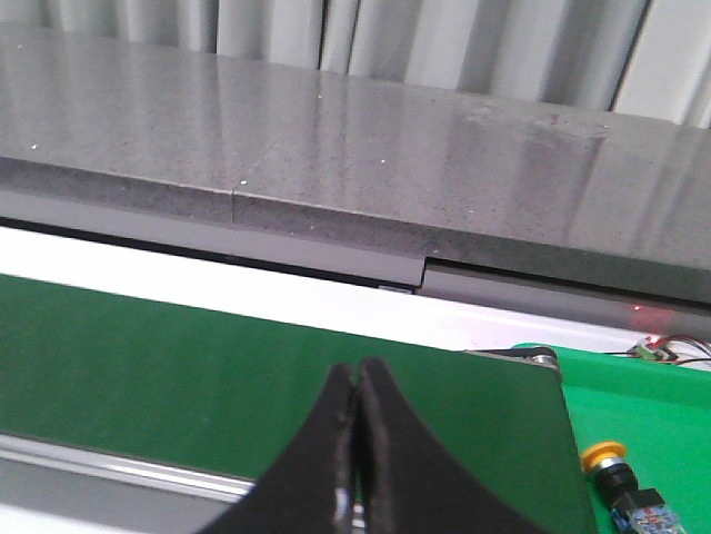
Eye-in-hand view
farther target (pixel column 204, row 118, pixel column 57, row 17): pixel column 57, row 17
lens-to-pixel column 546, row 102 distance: 111.8 centimeters
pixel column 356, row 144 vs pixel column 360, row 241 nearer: pixel column 360, row 241
